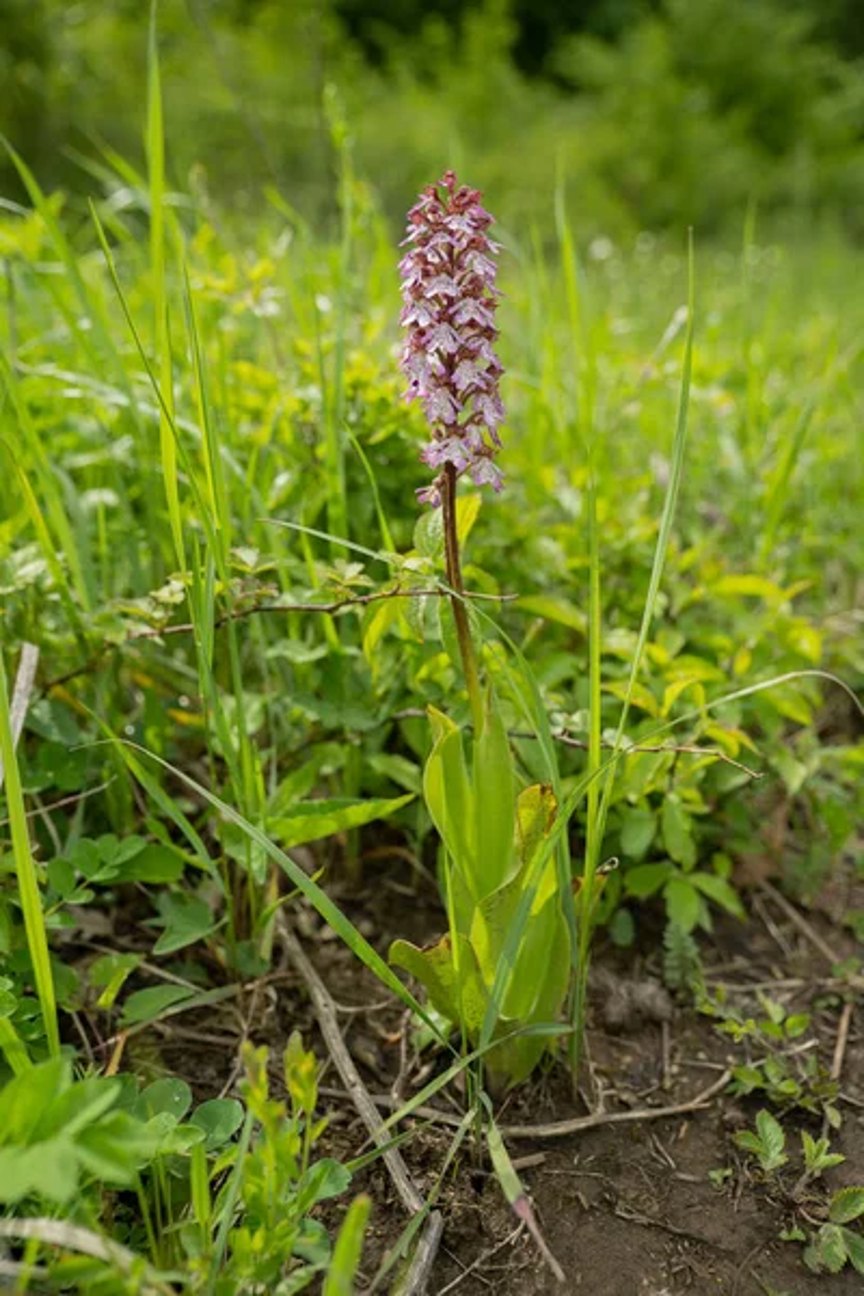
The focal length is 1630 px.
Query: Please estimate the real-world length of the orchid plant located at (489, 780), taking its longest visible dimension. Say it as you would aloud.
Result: forty-one centimetres
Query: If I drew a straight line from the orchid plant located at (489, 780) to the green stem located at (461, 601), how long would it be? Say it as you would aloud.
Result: eight centimetres
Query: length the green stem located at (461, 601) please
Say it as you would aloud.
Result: twelve centimetres
